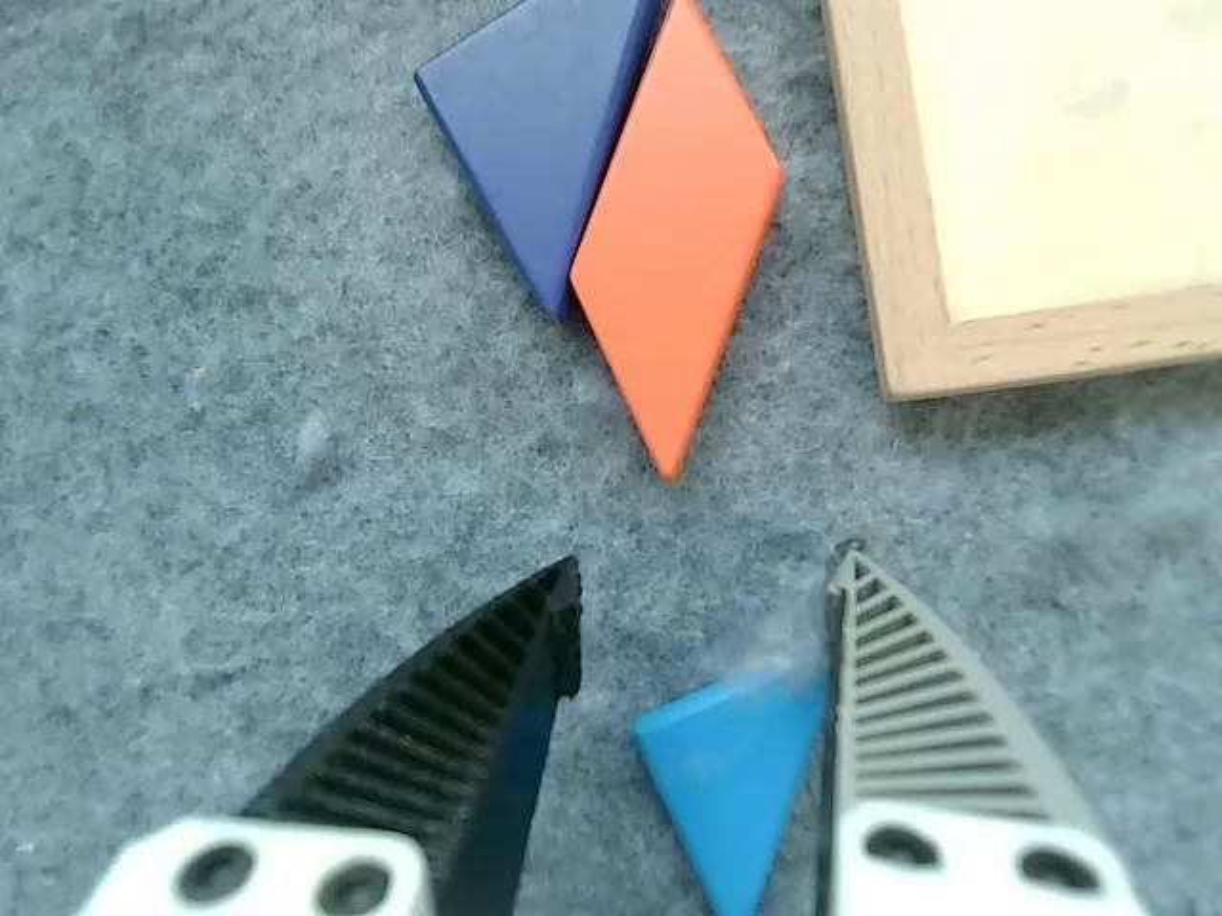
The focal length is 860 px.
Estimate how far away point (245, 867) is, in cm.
7.3
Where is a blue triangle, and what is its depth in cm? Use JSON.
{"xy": [527, 96], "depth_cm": 13.0}
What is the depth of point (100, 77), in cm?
15.4
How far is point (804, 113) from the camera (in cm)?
13.3
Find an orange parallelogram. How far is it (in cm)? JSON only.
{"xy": [684, 205], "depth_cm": 12.4}
